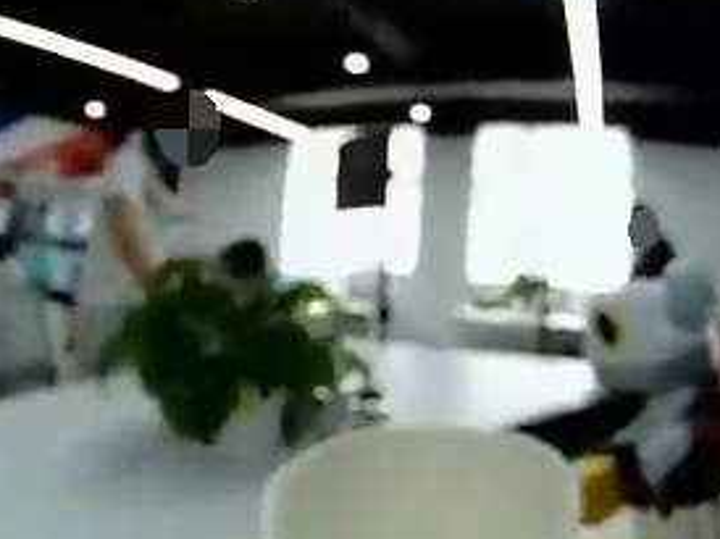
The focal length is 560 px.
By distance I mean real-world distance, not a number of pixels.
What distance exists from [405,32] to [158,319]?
3.928 meters

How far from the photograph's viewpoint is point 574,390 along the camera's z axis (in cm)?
139.4

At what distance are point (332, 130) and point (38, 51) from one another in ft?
11.281

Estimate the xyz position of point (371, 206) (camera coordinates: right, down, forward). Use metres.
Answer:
(0.046, -0.249, 2.212)

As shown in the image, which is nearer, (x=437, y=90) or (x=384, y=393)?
(x=384, y=393)

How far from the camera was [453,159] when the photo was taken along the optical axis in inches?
234.82

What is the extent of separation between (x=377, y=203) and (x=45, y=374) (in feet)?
5.647

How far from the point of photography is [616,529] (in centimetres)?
58.7

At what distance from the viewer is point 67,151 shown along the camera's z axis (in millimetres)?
5405

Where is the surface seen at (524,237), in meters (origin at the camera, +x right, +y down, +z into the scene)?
(1.668, -0.335, 5.557)

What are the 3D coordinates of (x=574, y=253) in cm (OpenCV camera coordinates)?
(212.9, -17.9, 532.4)

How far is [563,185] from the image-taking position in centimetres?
542.0

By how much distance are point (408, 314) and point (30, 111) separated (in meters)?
4.652

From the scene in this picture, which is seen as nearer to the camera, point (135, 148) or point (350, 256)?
point (135, 148)

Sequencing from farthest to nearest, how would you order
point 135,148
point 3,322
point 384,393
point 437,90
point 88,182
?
point 88,182, point 437,90, point 3,322, point 135,148, point 384,393

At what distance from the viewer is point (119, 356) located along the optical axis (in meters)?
0.735

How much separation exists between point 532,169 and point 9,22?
4919mm

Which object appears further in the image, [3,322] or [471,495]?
[3,322]

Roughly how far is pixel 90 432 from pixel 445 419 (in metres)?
0.690

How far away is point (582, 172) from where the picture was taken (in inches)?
210.57

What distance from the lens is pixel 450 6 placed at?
3580 millimetres

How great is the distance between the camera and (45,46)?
3.286 meters

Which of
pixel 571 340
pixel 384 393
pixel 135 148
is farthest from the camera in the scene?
pixel 571 340
